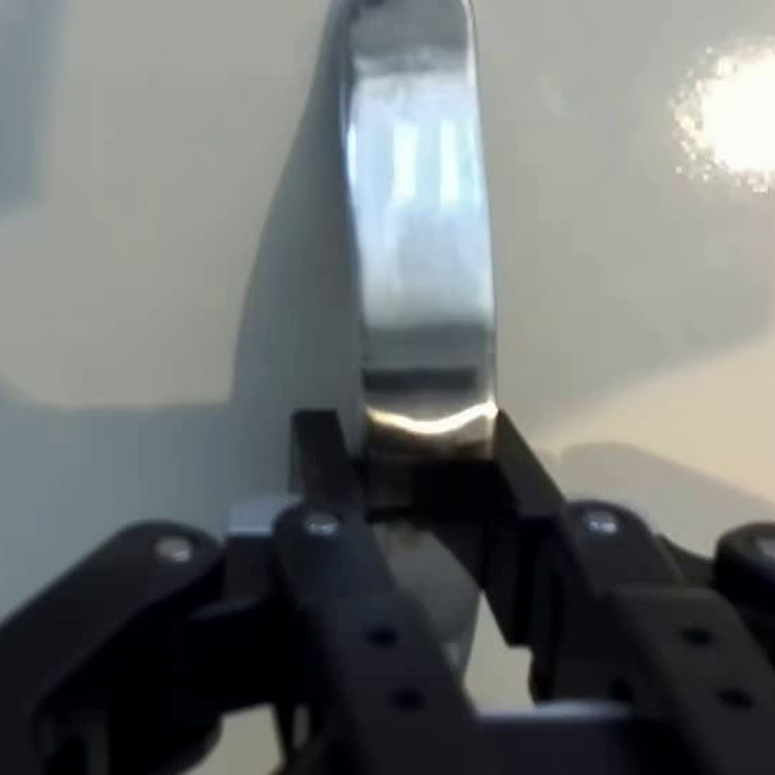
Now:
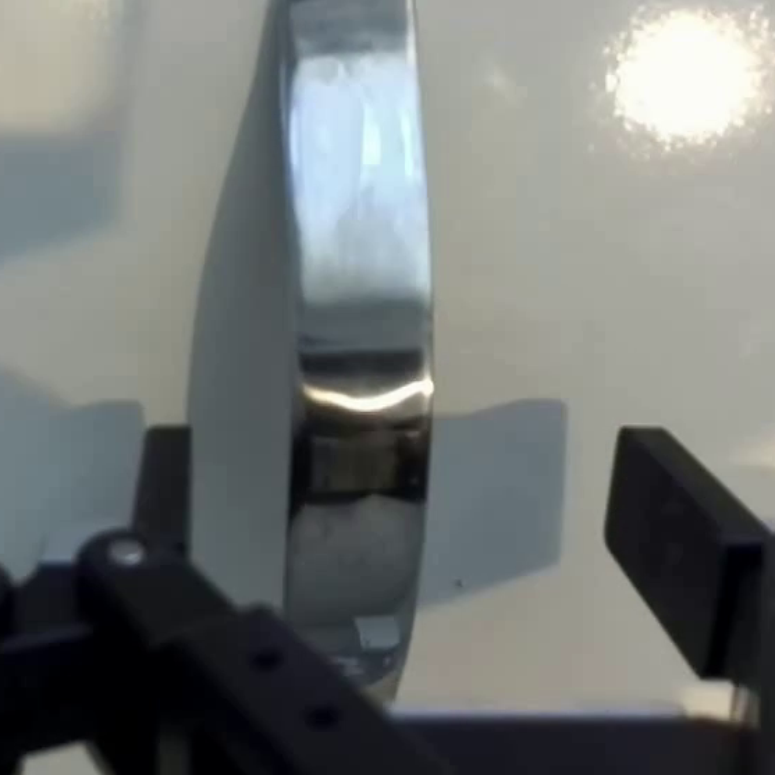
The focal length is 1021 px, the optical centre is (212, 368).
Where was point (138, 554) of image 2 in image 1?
on the gripper
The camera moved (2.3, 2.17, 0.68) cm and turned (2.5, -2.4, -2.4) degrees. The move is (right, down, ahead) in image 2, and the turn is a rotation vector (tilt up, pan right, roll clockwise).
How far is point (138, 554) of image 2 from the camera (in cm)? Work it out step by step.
Match in image 1: it moves with the camera, so can't triangulate
Depth ≈ 12.0 cm
